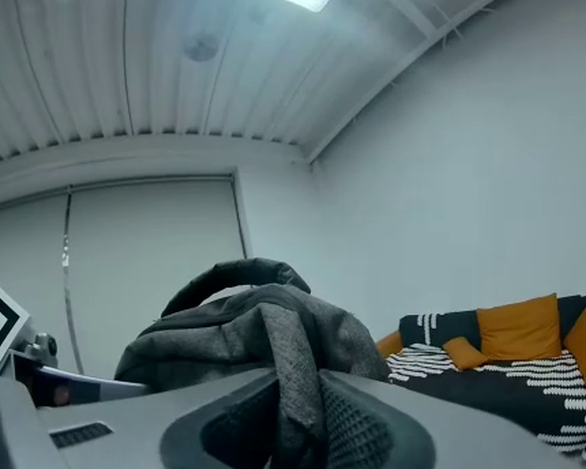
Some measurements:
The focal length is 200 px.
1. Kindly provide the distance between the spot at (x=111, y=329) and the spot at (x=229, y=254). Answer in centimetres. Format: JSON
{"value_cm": 162}
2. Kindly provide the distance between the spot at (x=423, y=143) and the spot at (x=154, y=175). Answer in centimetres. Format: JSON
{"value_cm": 312}
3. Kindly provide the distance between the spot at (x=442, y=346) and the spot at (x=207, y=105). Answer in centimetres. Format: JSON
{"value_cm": 345}
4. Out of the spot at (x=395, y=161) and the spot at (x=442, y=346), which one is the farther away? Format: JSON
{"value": "spot at (x=395, y=161)"}
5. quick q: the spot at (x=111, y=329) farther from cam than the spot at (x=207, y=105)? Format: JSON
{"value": false}
